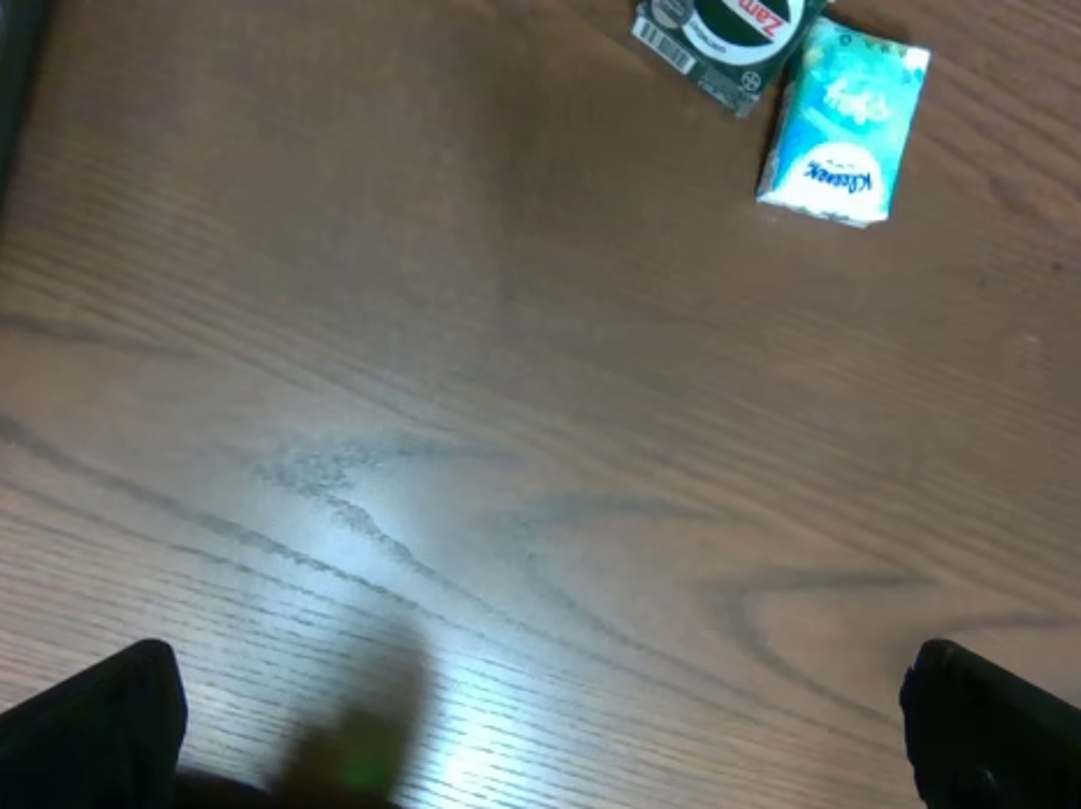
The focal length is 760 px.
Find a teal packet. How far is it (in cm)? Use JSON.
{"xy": [859, 73], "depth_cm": 31.2}
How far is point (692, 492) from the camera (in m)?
0.360
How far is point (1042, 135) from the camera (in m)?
0.357
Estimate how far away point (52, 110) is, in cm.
31.3
